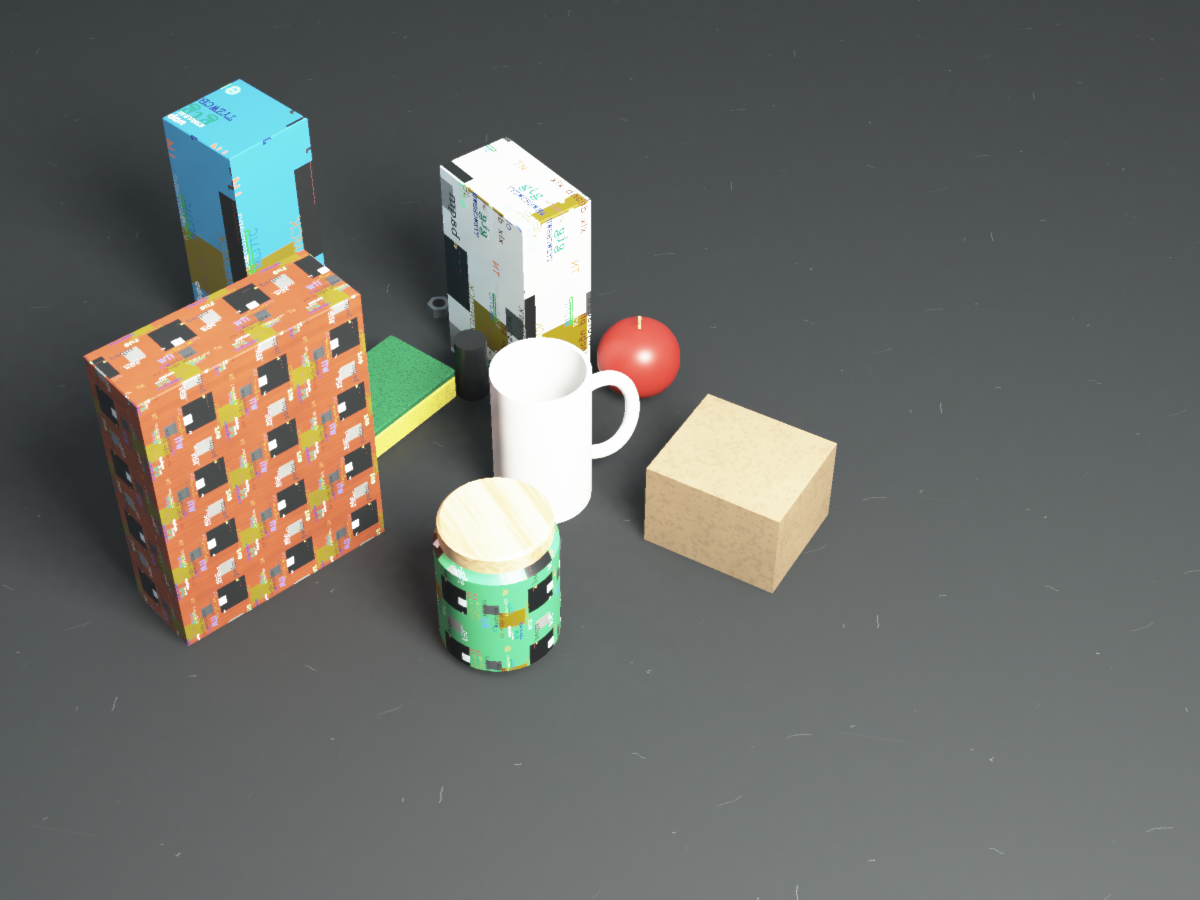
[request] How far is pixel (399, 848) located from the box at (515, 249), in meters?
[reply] 0.42 m.
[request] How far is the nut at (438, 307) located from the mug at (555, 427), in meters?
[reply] 0.26 m.
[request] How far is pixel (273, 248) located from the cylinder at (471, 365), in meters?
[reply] 0.17 m.
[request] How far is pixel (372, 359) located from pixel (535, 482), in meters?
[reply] 0.19 m.
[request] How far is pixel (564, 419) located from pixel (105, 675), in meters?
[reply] 0.34 m.
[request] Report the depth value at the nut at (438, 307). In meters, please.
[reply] 1.48 m.
